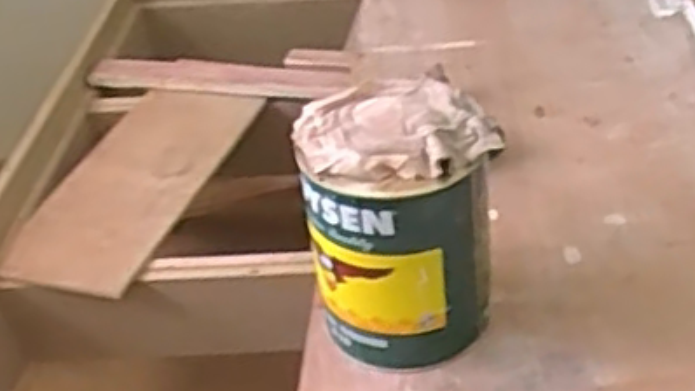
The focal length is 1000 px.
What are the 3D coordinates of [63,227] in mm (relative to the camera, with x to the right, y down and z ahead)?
(-381, 43, 1423)

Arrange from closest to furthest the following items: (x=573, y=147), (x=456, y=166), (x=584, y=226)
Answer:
(x=456, y=166), (x=584, y=226), (x=573, y=147)

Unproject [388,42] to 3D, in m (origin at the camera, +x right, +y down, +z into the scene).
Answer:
(0.060, -0.222, 1.443)

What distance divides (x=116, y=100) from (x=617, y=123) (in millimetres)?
846

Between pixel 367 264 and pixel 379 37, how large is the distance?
0.66 metres

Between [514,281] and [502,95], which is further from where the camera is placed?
[502,95]

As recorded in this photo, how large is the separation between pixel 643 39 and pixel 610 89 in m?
0.15

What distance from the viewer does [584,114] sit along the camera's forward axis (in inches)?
47.75

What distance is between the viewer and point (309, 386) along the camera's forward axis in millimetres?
923

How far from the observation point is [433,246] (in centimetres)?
83.0

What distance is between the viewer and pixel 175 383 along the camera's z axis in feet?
4.76

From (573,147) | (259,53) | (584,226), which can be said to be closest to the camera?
(584,226)

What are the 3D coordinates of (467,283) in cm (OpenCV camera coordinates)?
(10.7, 7.9, 88.4)

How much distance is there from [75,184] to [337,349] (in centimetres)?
69.3

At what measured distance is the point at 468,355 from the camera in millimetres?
923

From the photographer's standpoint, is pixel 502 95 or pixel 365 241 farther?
pixel 502 95

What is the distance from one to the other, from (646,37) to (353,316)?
2.283ft

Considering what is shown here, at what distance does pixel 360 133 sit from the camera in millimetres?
858

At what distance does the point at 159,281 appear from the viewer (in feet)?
4.42

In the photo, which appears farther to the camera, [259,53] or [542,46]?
[259,53]

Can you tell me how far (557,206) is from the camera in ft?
3.54

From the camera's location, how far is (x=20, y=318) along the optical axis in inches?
54.91

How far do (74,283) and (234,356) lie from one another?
0.24 m
